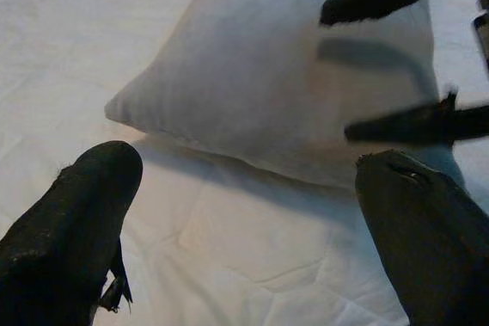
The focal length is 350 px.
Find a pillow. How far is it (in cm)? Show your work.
Location: (251, 83)
Edge pixels: (161, 51), (431, 58)
Size in the image = sqrt((431 - 161)**2 + (58 - 51)**2) = 270 px
Real size ~ 20.5 cm
Distance = focal length * real size / size in the image = 350 * 20.5 / 270 = 26.6 cm
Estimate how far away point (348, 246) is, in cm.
29.3
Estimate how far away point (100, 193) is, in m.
0.08
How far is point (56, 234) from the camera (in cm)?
6.2
